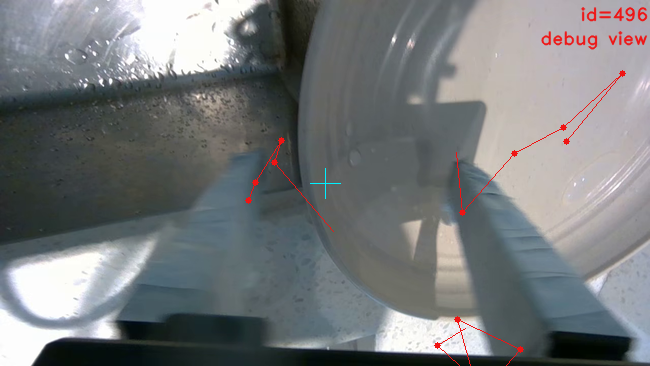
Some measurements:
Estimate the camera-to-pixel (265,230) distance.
153 mm
